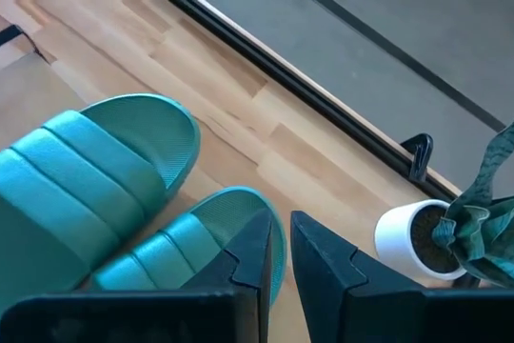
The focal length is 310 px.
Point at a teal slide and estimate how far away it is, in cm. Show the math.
Pixel: (83, 180)
Edge pixels: (17, 141), (98, 266)
Size in pixels = sqrt((98 - 17)**2 + (266 - 141)**2) = 149 px
True size ~ 10.2 cm
Distance = focal length * true size / size in pixels = 310 * 10.2 / 149 = 21.2 cm
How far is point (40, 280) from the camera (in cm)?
21.2
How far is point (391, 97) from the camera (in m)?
1.672
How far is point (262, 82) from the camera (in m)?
0.488
